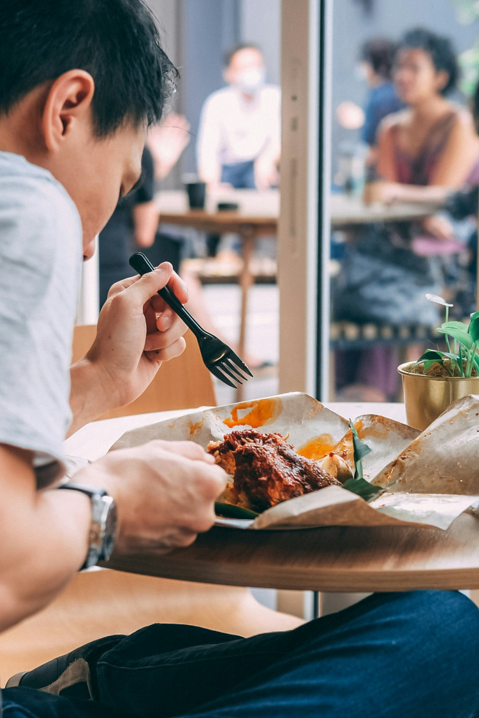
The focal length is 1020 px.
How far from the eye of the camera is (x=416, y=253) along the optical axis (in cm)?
363

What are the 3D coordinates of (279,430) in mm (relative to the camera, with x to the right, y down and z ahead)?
(45, 81, 1147)

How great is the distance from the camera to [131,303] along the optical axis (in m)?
1.20

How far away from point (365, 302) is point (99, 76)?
8.29 ft

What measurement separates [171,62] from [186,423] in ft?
1.26

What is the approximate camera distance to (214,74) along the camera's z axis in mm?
9640

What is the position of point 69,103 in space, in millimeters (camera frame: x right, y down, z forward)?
(-146, -220, 886)

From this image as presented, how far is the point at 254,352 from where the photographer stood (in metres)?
5.44

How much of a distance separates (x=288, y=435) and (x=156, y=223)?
11.0 ft

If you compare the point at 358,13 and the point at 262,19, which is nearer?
the point at 358,13

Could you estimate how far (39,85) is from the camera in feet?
2.84

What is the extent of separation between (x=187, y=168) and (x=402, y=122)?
18.5ft

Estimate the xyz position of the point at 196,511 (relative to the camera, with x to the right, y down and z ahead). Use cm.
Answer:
(-4, 13, 84)

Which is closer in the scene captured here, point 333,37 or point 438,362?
point 438,362

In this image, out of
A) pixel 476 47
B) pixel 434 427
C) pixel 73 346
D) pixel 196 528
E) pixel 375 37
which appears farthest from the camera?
pixel 375 37

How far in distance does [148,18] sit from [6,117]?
202 millimetres

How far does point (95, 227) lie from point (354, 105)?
349 cm

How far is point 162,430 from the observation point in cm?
114

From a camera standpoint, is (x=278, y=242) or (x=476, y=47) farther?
(x=476, y=47)

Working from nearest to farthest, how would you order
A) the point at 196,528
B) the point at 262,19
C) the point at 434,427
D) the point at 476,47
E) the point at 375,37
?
the point at 196,528 < the point at 434,427 < the point at 476,47 < the point at 375,37 < the point at 262,19

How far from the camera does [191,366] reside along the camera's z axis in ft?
5.74

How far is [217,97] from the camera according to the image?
19.8 feet

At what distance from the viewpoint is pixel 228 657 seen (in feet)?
3.29
